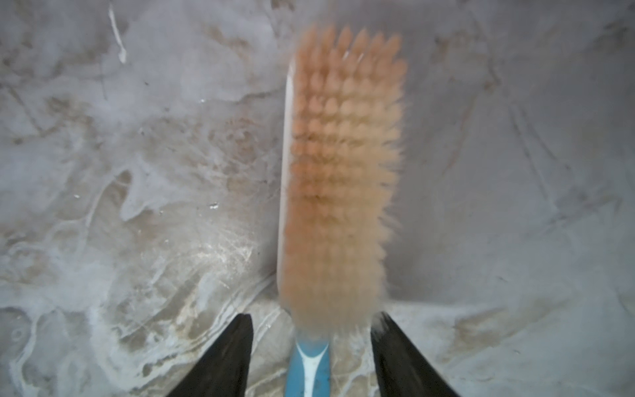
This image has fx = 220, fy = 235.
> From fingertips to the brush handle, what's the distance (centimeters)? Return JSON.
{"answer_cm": 3.5}
